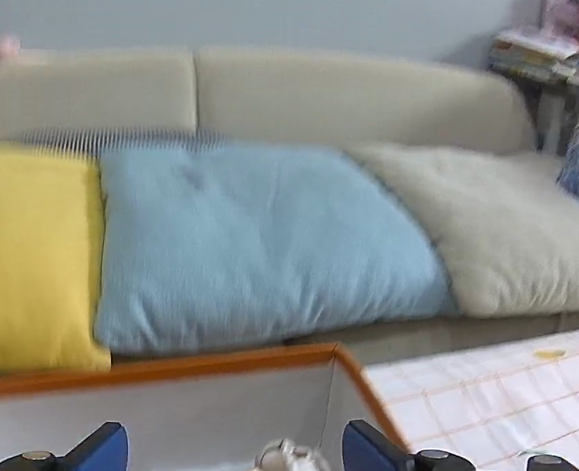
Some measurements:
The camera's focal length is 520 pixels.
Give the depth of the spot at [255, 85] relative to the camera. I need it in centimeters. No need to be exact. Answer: 114
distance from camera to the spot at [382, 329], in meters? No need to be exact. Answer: 0.60
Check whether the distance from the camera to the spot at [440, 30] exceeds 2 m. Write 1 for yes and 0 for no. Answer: 0
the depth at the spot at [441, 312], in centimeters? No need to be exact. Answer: 61
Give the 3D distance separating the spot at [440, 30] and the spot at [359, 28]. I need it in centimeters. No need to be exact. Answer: 26
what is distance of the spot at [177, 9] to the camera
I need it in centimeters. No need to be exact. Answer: 118
